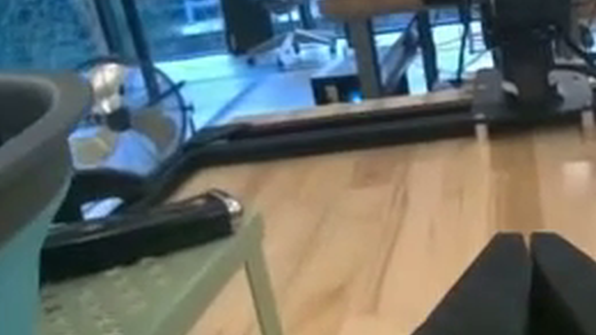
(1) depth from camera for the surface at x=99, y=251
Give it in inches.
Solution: about 11.8 in
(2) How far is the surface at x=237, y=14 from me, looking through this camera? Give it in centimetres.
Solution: about 468.9 cm
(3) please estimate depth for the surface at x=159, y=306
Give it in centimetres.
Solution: about 26.3 cm
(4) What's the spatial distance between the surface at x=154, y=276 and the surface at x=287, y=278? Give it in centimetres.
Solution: about 29.0 cm
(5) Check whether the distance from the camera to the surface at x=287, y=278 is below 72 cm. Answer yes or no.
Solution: yes
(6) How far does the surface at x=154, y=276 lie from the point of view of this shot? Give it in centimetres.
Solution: about 28.5 cm
